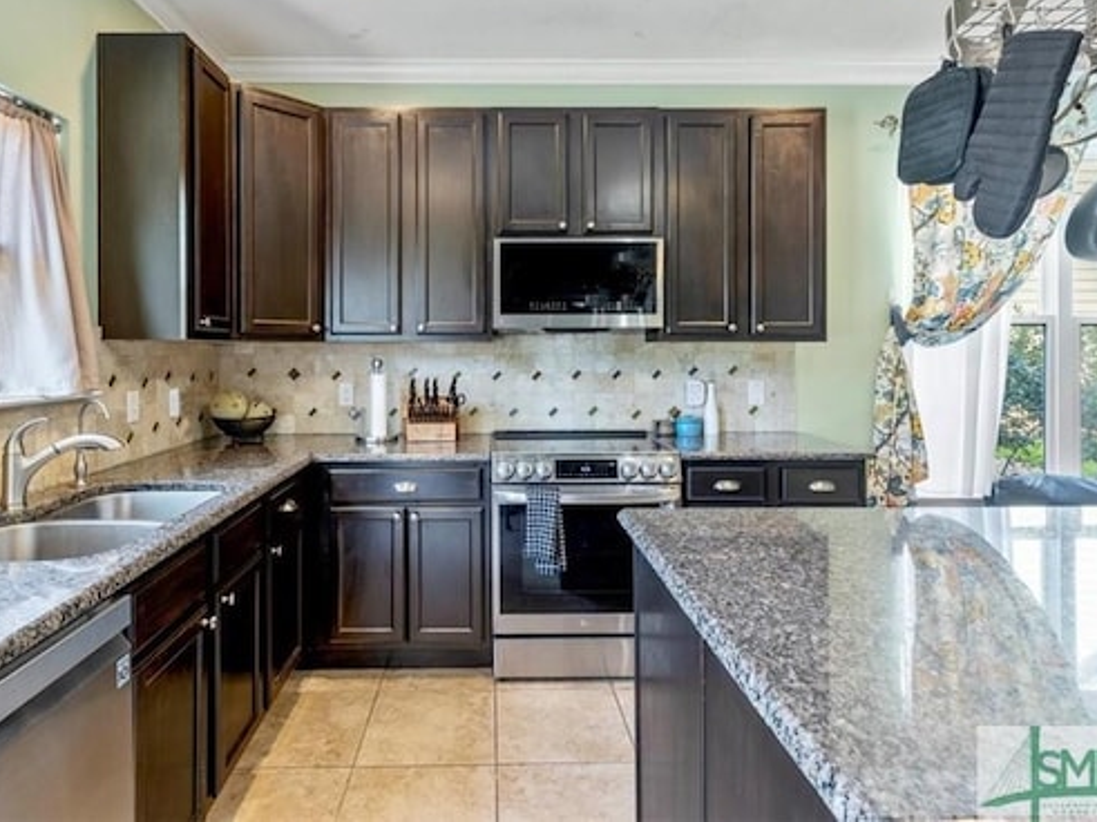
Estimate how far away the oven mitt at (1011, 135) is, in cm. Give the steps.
Edge pixels: (1052, 29), (984, 236)
Actual span ≈ 33.8 cm
Apparent span = √((1052 - 984)² + (236 - 29)²) = 218 px
Focal length ≈ 710 px
Distance = focal length × actual span / apparent span = 710 × 33.8 / 218 = 110.1 cm
